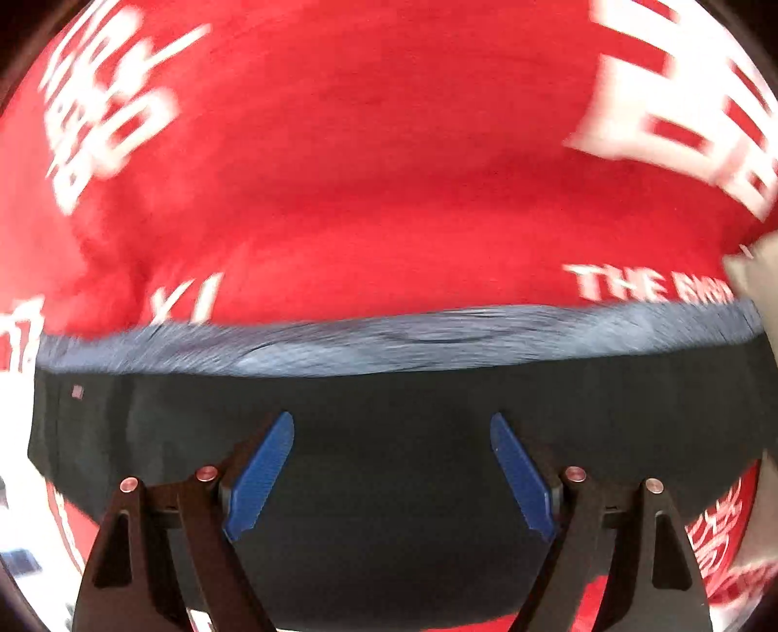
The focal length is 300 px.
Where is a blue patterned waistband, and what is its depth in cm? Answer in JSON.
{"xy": [389, 340], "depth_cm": 17.3}
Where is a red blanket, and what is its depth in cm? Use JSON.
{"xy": [364, 170], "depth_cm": 16.1}
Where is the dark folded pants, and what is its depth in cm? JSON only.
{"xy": [389, 403], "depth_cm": 16.4}
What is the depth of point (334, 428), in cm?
16.3
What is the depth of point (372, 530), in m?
0.140
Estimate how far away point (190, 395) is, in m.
0.179
